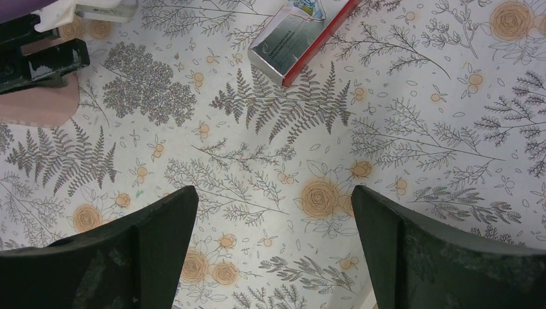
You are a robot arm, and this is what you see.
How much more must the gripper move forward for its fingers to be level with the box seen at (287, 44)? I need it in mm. 172 millimeters
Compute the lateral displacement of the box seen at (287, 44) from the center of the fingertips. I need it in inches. 0.5 inches right
